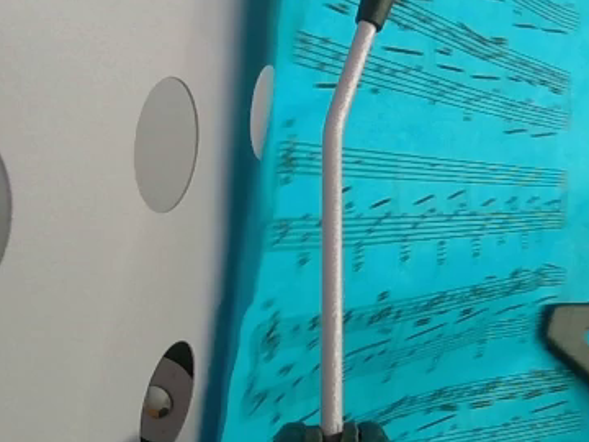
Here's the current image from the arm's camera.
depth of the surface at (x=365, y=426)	0.087 m
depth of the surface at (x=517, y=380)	0.230 m
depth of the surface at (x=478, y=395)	0.222 m
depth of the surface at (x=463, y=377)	0.220 m
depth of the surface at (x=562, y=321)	0.238 m
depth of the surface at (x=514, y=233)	0.232 m
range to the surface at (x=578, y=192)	0.250 m
